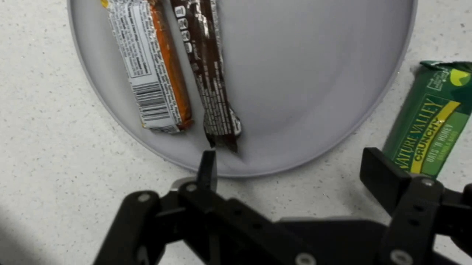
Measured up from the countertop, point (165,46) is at 1.1 inches.
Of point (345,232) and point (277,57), point (345,232) is higher.
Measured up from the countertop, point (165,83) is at 1.1 inches.
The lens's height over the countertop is 9.3 inches.
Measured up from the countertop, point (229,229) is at 6.5 inches.
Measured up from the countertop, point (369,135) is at 0.0 inches.
